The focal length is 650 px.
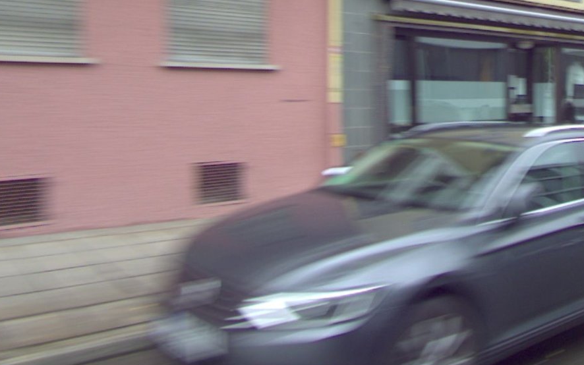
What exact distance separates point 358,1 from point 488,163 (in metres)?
4.46

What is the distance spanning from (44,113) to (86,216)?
110 centimetres

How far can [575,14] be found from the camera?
11079 millimetres

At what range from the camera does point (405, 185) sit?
5.19 metres

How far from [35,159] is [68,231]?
0.78m

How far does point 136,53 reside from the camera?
24.1 ft

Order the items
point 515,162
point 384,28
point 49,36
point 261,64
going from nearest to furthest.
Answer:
point 515,162 → point 49,36 → point 261,64 → point 384,28

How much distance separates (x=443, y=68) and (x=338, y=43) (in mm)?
9104

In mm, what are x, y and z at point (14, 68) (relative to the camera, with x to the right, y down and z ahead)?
(-2634, -1087, 6743)

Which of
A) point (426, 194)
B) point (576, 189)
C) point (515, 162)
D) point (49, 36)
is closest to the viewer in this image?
point (515, 162)

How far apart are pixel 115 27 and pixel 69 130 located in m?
1.13

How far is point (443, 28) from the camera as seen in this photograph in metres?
9.38

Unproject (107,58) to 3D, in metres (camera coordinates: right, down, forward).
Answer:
(-1.91, -1.27, 7.17)

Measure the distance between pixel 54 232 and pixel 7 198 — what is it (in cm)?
54

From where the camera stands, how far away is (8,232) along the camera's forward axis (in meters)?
6.86

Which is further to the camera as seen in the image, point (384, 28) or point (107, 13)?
point (384, 28)

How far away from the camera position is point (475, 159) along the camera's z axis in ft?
16.7

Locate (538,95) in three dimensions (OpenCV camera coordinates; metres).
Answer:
(4.57, -1.52, 11.55)

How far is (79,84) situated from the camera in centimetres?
706

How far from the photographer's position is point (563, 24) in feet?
37.1

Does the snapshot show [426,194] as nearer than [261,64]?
Yes

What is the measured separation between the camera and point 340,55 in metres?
8.72

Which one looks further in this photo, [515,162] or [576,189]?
[576,189]
